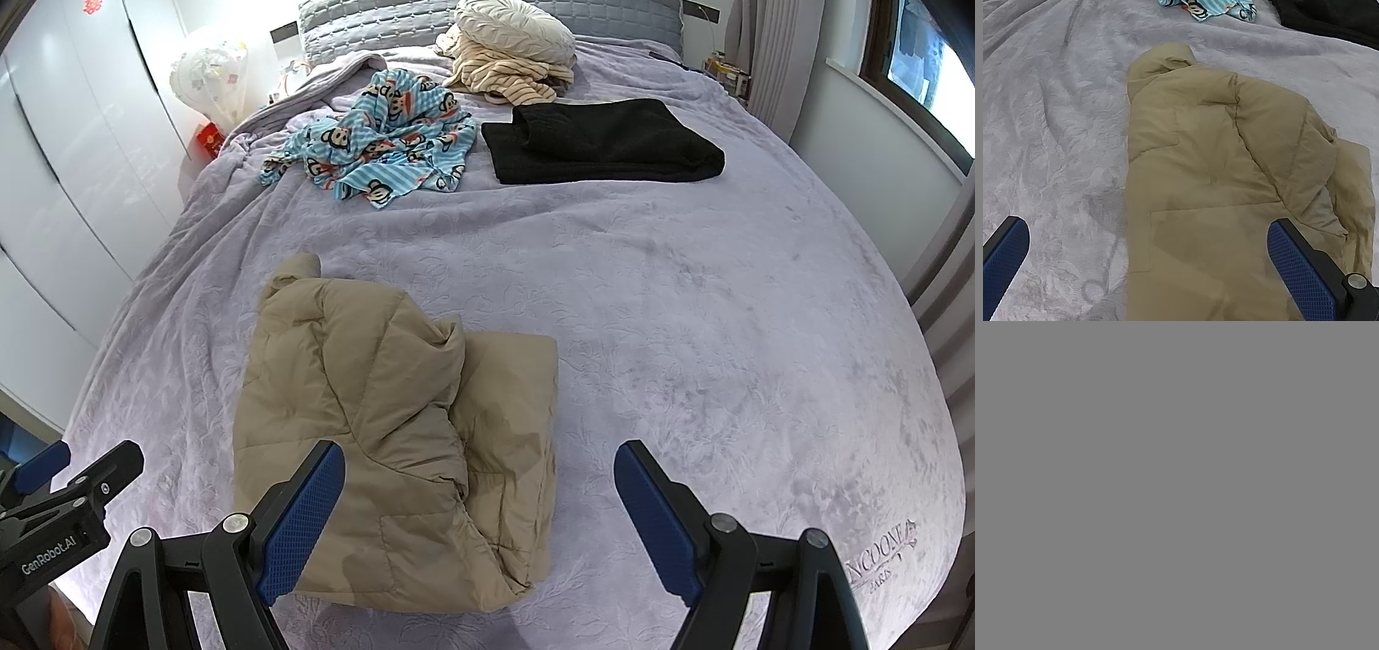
Please report the distance between the lens and the tan puffer jacket @ x=1218, y=172.
[A] 14 cm
[B] 29 cm
[B] 29 cm
Please report the distance between the lens and the spot at x=1113, y=2.
[A] 32 cm
[B] 60 cm
[B] 60 cm
Please report the distance between the lens and the spot at x=1127, y=33.
[A] 30 cm
[B] 55 cm
[B] 55 cm
